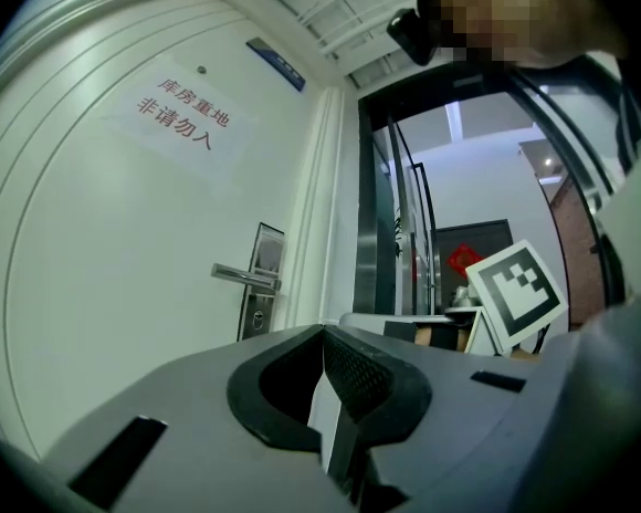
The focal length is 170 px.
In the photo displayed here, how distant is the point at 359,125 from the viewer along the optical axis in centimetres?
88.5

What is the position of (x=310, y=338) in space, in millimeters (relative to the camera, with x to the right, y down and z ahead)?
(-6, 49, 94)

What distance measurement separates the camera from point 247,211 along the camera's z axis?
333 mm

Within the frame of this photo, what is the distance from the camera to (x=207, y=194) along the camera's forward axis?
0.875 ft

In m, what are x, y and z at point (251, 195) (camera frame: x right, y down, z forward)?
(-0.155, -0.137, 0.342)

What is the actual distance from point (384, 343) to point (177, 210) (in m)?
0.337

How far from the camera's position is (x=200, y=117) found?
9.38 inches

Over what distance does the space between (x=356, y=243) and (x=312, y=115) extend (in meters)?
0.556

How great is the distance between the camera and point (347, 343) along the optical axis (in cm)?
8.5

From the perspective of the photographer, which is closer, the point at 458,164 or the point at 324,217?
the point at 324,217

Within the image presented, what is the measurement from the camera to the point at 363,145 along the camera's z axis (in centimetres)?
81.6

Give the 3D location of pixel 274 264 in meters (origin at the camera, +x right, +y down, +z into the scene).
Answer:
(-0.104, 0.019, 0.370)

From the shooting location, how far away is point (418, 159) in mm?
3657

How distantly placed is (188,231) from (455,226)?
4.187 m

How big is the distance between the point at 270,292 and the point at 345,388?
0.296 metres

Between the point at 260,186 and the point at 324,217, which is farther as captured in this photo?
the point at 324,217

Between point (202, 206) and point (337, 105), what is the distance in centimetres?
80.2

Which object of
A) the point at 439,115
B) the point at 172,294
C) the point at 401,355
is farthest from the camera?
the point at 439,115

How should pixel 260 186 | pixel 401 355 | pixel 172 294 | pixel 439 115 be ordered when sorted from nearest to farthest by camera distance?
pixel 401 355
pixel 172 294
pixel 260 186
pixel 439 115

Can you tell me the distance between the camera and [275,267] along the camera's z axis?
1.215 feet

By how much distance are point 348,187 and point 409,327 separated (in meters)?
0.619

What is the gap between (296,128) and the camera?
46.9 centimetres

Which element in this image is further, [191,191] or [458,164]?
[458,164]
